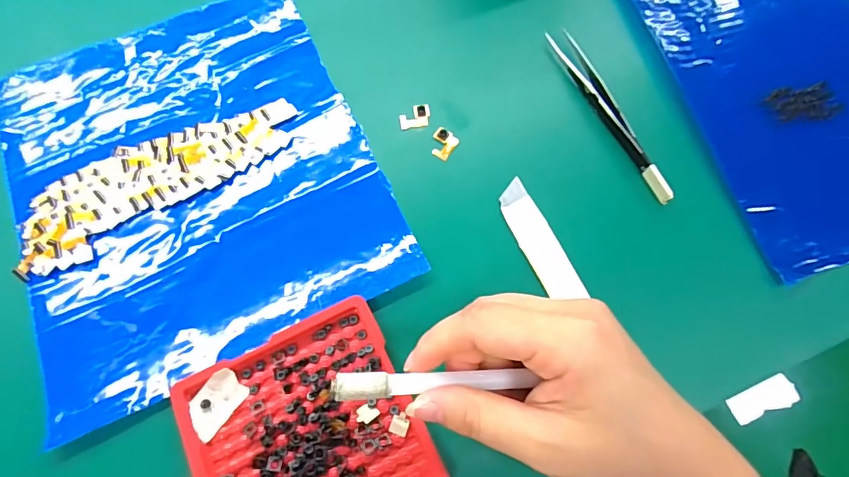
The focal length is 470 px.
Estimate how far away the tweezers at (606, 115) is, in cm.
27.9
